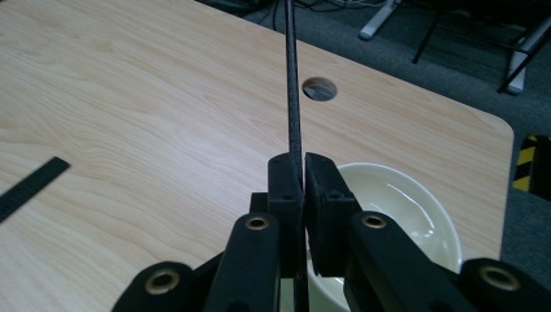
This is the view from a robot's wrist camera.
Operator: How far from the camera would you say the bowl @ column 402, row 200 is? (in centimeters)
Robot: about 24.6cm
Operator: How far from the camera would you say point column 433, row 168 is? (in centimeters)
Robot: about 32.6cm
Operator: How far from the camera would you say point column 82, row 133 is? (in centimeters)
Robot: about 33.2cm
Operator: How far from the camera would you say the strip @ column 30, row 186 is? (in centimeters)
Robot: about 28.8cm
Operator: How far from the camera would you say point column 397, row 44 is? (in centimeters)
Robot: about 151.3cm
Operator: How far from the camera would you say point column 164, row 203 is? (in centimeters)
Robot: about 28.8cm
